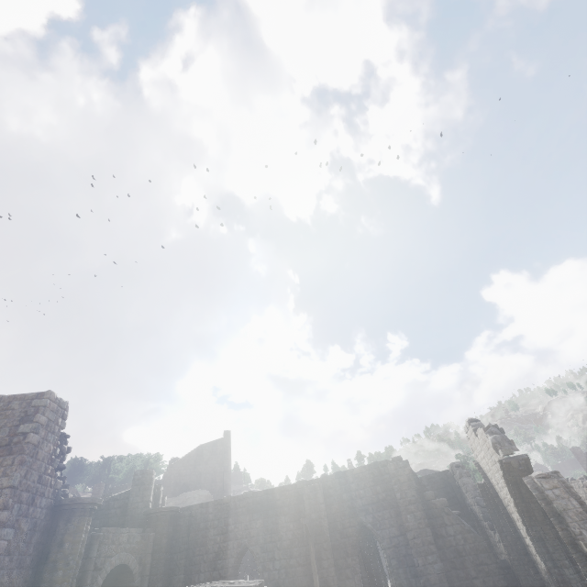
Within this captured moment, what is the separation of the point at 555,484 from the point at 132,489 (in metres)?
24.1

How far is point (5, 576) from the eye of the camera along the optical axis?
37.7 ft

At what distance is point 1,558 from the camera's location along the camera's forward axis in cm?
1141

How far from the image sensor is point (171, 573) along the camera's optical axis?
60.6 feet

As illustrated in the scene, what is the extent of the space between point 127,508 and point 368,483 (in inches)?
643

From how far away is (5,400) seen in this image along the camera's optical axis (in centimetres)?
1421

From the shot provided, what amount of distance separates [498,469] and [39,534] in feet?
66.6

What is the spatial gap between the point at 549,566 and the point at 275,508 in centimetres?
1431

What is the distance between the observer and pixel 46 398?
566 inches

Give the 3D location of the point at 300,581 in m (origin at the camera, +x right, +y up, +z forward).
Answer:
(0.39, -16.20, 16.48)

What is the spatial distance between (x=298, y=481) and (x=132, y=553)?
408 inches

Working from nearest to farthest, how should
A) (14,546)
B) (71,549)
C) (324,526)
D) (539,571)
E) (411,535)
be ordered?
(539,571) < (14,546) < (71,549) < (411,535) < (324,526)

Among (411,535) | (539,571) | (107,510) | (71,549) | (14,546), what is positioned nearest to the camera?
(539,571)

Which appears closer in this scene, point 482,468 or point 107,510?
point 482,468

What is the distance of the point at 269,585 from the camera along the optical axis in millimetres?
16781

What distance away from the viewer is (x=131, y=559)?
16891mm

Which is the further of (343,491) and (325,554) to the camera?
(343,491)

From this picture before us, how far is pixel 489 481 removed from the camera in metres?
13.6

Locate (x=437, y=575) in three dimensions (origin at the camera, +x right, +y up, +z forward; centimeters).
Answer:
(725, -1416, 1473)

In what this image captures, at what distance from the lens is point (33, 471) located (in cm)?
1326

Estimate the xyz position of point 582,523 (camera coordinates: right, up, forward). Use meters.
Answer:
(7.50, -5.95, 7.61)

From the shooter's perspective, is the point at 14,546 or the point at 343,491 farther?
the point at 343,491

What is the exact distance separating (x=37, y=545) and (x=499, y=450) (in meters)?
20.1
